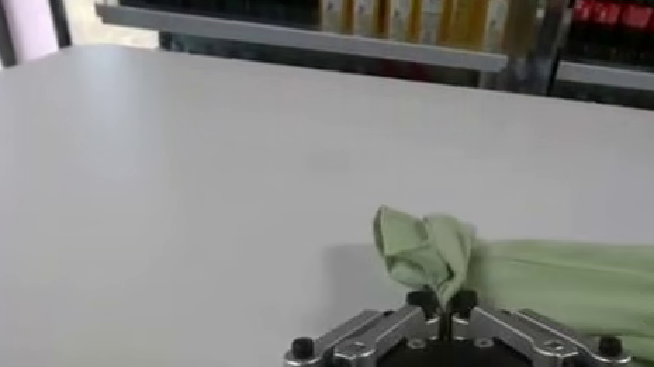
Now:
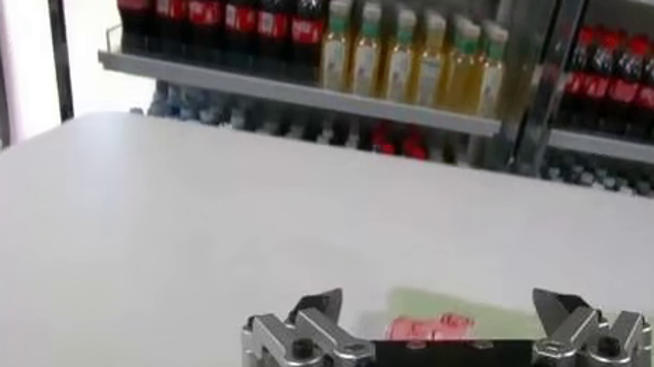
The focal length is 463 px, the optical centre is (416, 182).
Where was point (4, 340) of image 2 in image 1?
out of view
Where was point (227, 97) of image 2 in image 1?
[229, 44]
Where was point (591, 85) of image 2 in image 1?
[602, 11]
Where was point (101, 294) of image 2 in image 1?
[85, 196]
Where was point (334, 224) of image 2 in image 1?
[323, 136]
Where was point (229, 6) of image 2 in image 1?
out of view
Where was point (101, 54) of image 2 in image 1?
[98, 7]
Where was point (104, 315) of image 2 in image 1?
[87, 214]
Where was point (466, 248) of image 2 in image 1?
[460, 155]
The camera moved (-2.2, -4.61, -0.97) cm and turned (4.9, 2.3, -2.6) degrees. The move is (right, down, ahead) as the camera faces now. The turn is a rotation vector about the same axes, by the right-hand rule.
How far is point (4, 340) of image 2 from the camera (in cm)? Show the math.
Same point in image 1: out of view, so can't triangulate
Estimated depth ~ 23.9 cm
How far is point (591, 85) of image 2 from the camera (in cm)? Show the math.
Same point in image 1: (602, 11)
Lens distortion: small
With the camera's turn undone = (602, 11) rotated by (-4.9, -2.3, 2.6) degrees = (583, 65)
Parallax in y = 65 - 85 = -20 px
Pixels from centre = 65 - 182 = -117 px
Depth = (focal length * move down - pixels from centre * move ahead) / parallax = (463 * (-4.61) - (-117) * (-0.97)) / (-20) = (-2134.43 - 113.49) / (-20) = -2247.92 / (-20) = 112.4 cm
